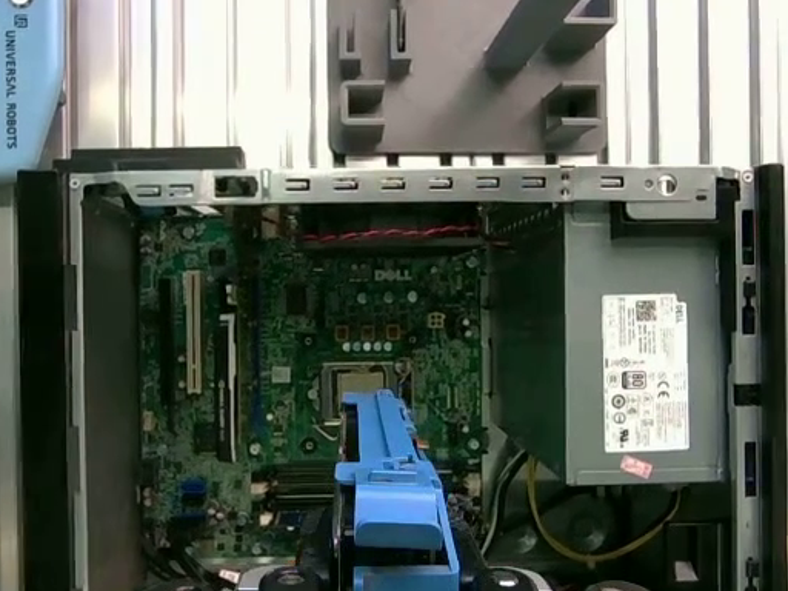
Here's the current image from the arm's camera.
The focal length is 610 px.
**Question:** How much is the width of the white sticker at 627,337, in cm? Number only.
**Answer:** 4.2

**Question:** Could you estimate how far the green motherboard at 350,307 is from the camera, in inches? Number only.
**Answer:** 17.2

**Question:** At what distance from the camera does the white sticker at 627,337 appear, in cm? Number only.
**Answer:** 29.9

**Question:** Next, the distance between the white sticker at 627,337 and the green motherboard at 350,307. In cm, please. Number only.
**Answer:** 19.3

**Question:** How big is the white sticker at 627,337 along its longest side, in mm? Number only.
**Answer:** 77

